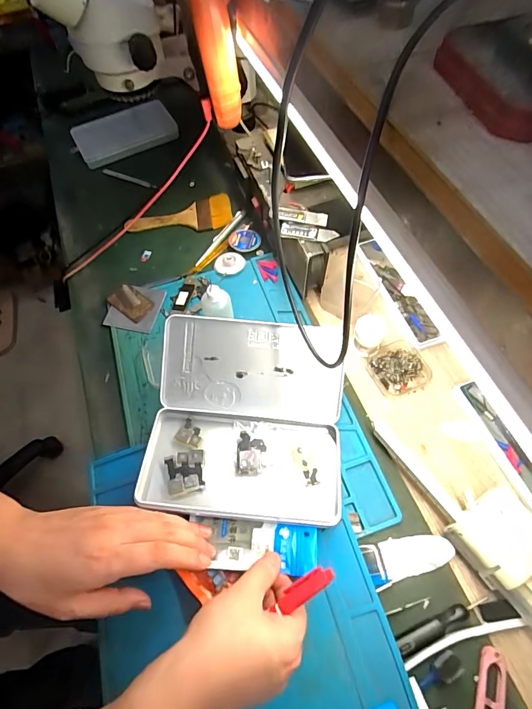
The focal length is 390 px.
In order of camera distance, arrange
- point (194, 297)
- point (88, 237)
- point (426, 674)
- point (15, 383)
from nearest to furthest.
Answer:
point (426, 674)
point (194, 297)
point (88, 237)
point (15, 383)

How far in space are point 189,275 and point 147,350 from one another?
12.9cm

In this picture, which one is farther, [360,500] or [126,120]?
[126,120]

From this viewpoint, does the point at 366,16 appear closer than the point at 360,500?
Yes

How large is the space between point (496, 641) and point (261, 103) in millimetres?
780

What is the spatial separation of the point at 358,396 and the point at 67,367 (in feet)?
4.15

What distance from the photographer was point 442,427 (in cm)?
42.8

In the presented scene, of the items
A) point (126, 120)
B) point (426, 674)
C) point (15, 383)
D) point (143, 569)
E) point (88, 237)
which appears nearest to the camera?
point (143, 569)

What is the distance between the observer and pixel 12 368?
1397 millimetres

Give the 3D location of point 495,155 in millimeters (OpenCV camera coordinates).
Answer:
(114, -99, 195)

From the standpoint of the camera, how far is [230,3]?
1.314 ft

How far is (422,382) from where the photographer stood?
1.498ft

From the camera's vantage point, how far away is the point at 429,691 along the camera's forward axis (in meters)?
0.32

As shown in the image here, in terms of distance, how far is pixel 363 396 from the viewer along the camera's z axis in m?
0.45

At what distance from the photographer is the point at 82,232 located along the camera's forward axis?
1.987ft

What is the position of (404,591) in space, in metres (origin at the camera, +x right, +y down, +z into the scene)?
(0.126, 0.217, 0.359)

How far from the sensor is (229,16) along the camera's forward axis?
0.40 m

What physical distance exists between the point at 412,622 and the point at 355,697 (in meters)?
0.08

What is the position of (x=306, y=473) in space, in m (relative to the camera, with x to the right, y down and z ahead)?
(0.041, 0.120, 0.395)

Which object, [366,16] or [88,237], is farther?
[88,237]

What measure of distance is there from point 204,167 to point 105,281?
0.890 feet

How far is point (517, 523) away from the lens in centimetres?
33.8

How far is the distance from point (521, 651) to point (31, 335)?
1.57m
